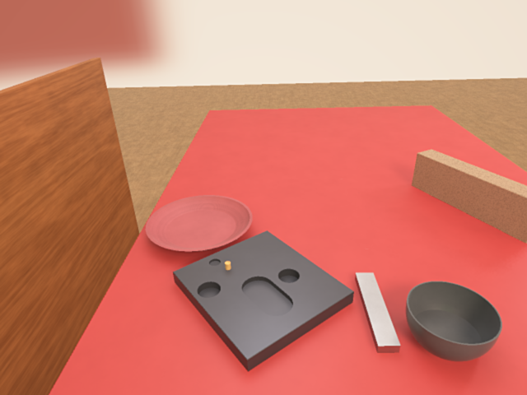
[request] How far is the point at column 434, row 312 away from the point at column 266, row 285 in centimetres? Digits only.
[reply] 19
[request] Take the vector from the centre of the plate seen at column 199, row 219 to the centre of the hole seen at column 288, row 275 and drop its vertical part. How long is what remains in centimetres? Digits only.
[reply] 18
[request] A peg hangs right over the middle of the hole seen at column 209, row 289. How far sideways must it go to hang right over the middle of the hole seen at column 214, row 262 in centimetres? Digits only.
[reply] 5
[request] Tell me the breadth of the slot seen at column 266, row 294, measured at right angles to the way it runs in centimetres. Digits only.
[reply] 4
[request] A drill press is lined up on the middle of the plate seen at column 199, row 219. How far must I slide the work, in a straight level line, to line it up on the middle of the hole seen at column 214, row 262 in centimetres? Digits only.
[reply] 11
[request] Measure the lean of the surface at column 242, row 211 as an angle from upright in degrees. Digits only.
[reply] 57
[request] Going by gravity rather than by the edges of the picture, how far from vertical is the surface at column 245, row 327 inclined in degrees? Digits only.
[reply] 90
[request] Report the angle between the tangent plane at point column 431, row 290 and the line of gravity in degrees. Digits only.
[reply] 6
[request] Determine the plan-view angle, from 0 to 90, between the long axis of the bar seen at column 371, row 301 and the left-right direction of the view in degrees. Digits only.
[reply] 89
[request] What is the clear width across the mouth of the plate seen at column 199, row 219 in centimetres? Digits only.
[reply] 15
